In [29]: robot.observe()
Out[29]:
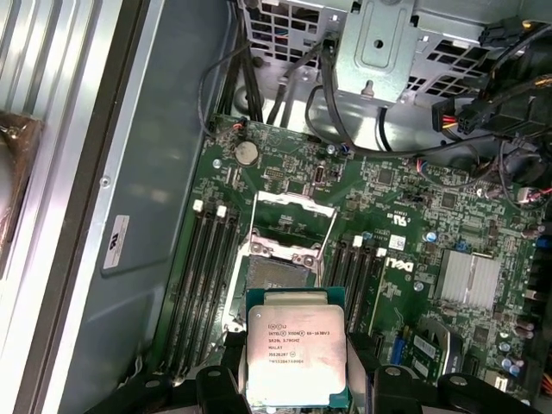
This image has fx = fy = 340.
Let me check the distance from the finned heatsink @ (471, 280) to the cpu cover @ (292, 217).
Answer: 6.2 in or so.
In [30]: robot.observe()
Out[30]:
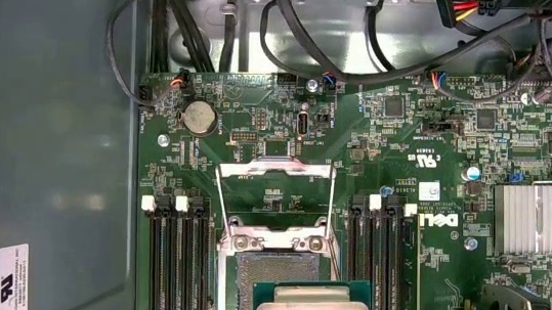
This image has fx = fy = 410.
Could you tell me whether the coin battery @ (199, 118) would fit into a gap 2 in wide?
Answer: yes
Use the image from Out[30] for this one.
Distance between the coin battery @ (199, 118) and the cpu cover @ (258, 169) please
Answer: They're about 1.9 in apart.
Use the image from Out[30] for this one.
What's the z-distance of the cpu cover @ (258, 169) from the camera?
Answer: Its depth is about 10.1 in.
